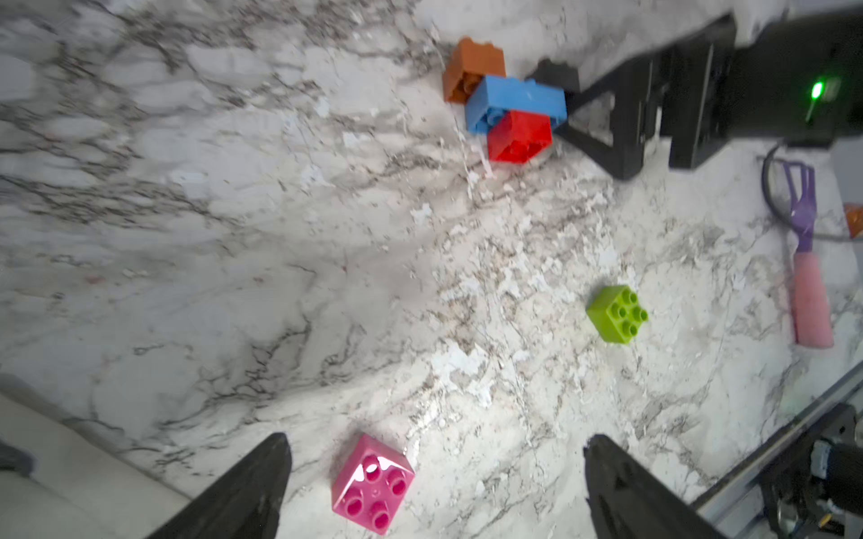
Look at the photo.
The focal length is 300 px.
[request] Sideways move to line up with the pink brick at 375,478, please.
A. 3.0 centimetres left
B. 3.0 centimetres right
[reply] A. 3.0 centimetres left
